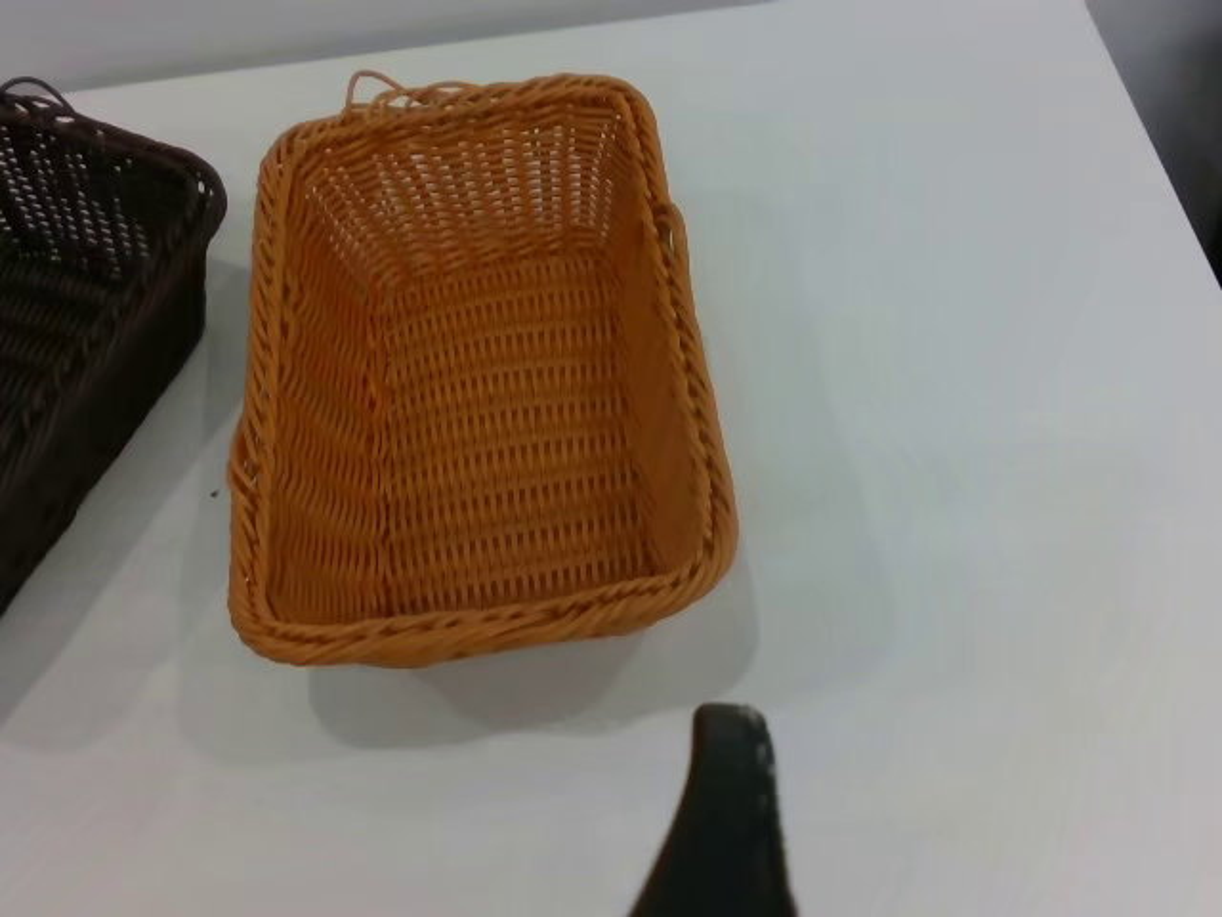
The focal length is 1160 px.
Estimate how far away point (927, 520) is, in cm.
53.2
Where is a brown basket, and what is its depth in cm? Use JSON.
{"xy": [480, 383], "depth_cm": 59.2}
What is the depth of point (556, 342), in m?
0.60
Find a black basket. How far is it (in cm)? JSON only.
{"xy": [79, 308], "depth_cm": 64.6}
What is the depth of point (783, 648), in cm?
50.5
